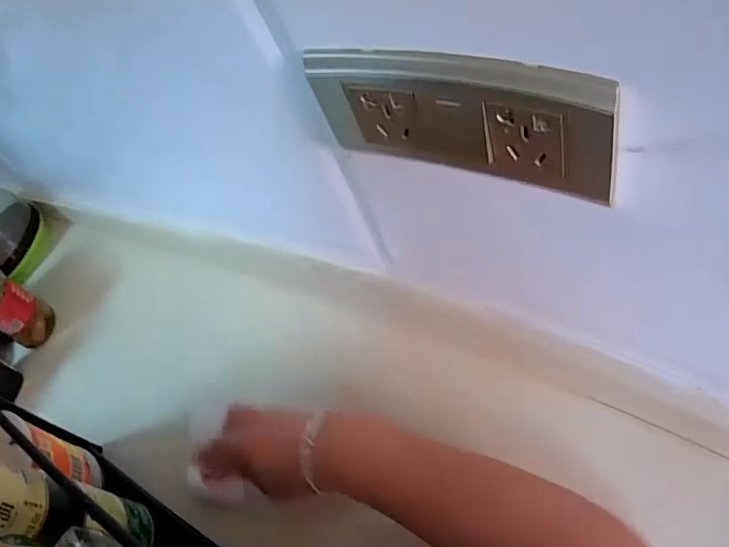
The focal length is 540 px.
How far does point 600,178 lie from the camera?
22.9cm

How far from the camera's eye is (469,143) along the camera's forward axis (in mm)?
256

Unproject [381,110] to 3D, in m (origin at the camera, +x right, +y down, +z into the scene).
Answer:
(0.010, -0.085, 0.272)

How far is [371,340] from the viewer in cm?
42.1

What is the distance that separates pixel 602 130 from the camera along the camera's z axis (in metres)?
0.208

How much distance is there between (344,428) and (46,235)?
610 mm

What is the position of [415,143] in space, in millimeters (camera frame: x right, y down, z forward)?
(28, -69, 280)

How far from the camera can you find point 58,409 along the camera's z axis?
1.744ft

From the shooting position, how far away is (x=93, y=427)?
500 mm

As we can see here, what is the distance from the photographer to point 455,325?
1.279 ft

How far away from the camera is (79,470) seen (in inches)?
15.66

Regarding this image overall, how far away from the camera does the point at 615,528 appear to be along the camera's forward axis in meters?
0.251

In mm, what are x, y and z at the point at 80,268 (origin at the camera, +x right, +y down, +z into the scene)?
(-369, -20, 644)

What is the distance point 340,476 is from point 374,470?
29 millimetres
